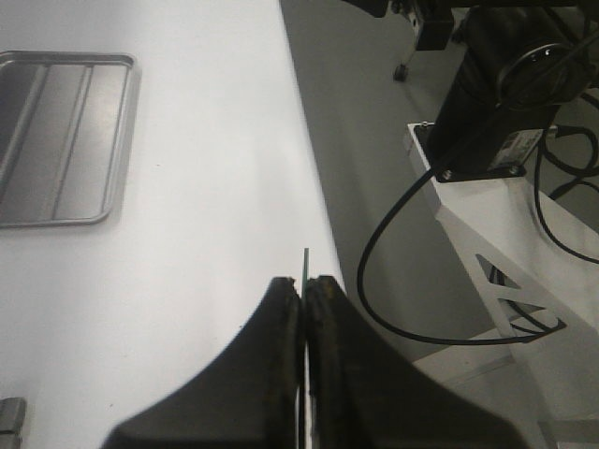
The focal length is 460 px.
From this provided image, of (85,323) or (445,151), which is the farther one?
(445,151)

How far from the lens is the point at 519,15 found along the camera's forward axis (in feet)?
1.152

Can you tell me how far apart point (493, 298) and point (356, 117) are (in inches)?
61.75

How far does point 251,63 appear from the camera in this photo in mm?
546

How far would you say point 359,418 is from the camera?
60mm

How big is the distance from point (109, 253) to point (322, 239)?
0.556 feet

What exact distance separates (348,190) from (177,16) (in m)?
1.190

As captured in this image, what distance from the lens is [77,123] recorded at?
1.463 ft

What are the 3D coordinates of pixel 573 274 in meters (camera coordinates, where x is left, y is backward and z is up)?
(-0.270, -0.458, -0.070)

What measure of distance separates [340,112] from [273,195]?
1.657 meters

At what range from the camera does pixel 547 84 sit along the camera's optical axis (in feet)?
1.150

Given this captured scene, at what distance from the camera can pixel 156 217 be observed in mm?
386

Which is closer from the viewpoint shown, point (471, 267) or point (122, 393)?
point (122, 393)

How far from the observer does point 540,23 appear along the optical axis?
34.1 cm

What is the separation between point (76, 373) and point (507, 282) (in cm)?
42.0

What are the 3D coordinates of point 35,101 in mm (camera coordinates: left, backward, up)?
(263, -460, 101)

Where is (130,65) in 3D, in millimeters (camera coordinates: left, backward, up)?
(188, -511, 153)

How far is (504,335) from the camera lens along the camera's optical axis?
549 millimetres

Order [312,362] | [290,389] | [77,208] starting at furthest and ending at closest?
[77,208] → [312,362] → [290,389]

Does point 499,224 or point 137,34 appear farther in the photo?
point 137,34

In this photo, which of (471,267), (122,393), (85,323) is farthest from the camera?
(471,267)

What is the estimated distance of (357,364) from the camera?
78 mm

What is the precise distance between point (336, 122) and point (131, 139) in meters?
1.588
